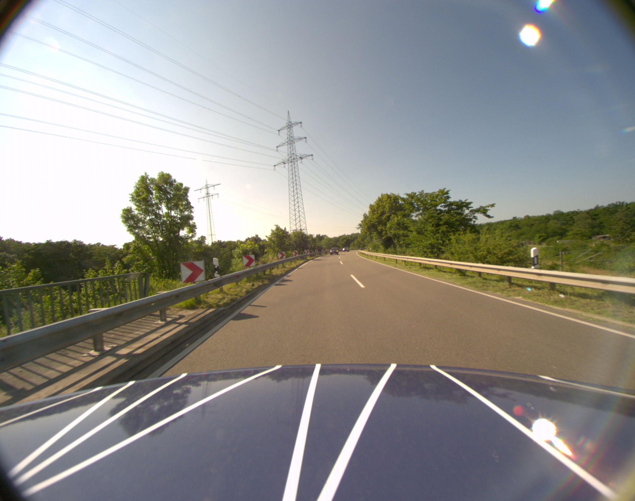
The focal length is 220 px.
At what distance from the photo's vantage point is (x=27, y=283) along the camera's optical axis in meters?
8.44

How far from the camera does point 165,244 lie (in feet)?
41.9

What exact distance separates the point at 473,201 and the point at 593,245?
70749 mm

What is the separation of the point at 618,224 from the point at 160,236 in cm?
10932

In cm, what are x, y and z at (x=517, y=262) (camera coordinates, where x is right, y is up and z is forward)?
(1172, -56, 1316)

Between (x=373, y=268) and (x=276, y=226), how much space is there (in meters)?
17.2

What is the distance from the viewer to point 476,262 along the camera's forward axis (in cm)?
1424

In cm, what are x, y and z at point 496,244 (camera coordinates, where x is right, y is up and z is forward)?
(1028, 48, 1291)

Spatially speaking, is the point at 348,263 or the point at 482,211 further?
the point at 482,211

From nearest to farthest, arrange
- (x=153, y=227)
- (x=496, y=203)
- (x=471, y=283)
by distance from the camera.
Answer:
(x=471, y=283) → (x=153, y=227) → (x=496, y=203)

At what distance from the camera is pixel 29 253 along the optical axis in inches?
2549

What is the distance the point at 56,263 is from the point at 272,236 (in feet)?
271

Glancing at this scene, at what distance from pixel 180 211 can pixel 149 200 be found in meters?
2.71

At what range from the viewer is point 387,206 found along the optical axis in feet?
103

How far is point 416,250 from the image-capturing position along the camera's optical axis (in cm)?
1915

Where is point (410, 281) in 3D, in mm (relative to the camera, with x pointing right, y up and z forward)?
(3971, -1258, 9685)

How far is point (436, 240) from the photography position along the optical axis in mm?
19129

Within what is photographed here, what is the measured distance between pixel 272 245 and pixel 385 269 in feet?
58.8

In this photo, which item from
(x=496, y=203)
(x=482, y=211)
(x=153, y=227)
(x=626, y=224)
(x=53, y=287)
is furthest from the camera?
(x=626, y=224)

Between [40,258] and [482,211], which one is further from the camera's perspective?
[40,258]

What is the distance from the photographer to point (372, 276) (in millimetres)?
11915

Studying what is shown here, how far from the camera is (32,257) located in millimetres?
64346
